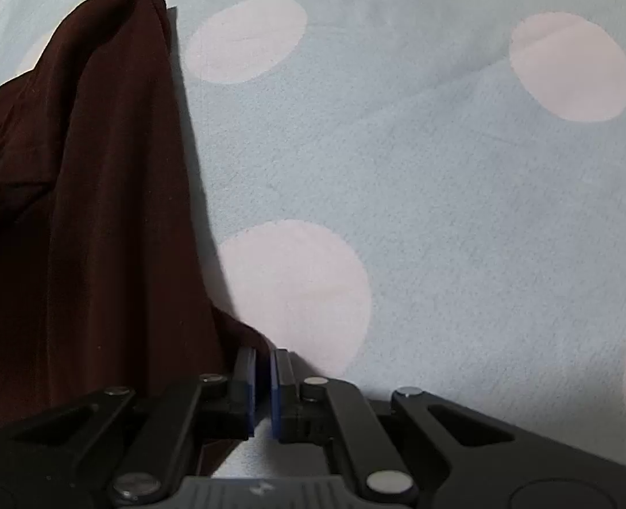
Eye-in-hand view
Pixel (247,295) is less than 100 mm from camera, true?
No.
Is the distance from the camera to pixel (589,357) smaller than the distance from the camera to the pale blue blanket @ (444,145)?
Yes.
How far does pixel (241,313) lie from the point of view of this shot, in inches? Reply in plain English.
Pixel (241,313) is at a depth of 6.6 in.
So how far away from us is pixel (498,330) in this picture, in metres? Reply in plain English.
Pixel (498,330) is at a depth of 0.145 m.
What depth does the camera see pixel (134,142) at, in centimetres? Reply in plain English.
The distance between the lens and pixel (134,142) is 19.0 cm.
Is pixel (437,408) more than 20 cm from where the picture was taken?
No.
